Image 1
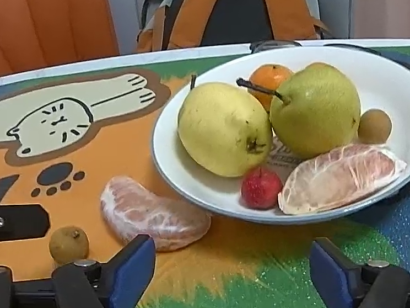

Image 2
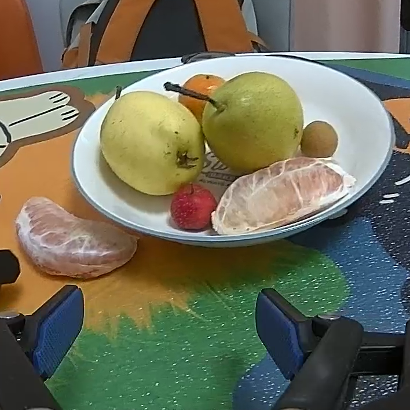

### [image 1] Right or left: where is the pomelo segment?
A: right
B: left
A

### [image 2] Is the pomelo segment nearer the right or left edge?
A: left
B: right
B

